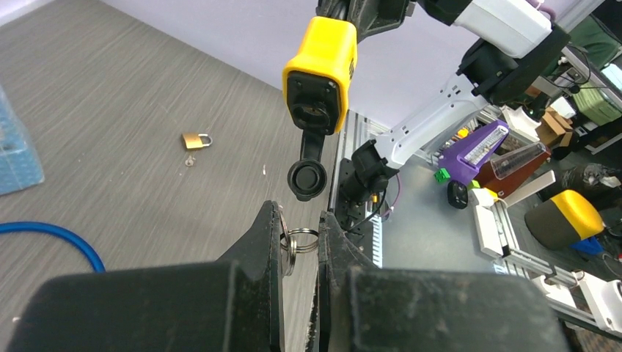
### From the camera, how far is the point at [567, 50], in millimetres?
Roughly 792 millimetres.

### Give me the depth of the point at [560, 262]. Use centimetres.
Roughly 240.4 centimetres.

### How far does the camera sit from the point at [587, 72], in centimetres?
Roughly 80.7 centimetres.

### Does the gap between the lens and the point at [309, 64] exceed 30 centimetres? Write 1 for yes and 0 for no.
0

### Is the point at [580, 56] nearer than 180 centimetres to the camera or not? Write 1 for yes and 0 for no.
1

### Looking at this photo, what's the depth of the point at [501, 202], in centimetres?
Roughly 98.3 centimetres.

